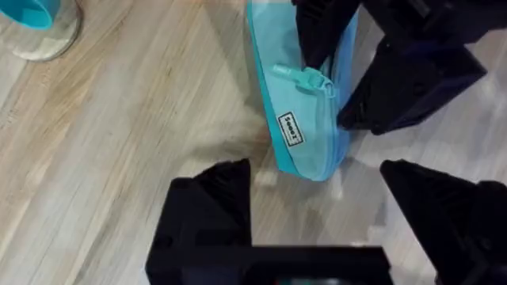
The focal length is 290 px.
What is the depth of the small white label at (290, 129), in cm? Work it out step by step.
True size ≈ 3.2 cm
Endpoints: (284, 114), (296, 144)
Size in pixels = √((296 - 284)² + (144 - 114)²) = 32 px
Depth = focal length × true size / size in pixels = 290 × 3.2 / 32 = 29.0 cm
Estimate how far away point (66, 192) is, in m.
0.341
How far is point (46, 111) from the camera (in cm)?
35.2
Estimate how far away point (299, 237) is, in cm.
31.9
